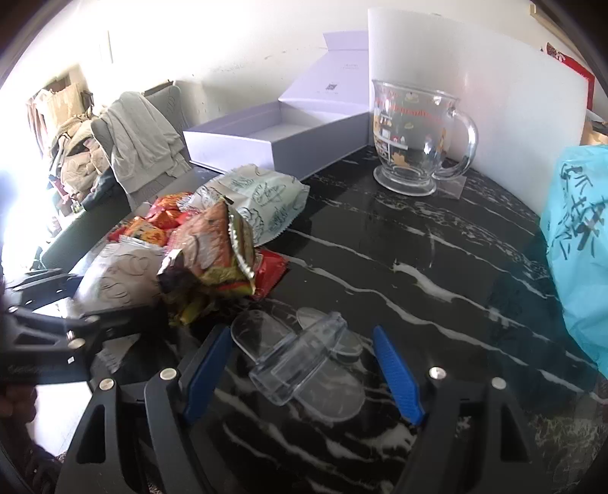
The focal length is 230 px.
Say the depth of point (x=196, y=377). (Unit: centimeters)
around 7.1 centimeters
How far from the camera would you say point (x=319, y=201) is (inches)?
around 8.9 inches
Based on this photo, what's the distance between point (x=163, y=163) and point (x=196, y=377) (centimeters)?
around 94.7 centimeters
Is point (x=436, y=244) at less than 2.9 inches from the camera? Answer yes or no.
no
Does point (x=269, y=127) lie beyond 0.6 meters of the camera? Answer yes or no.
no
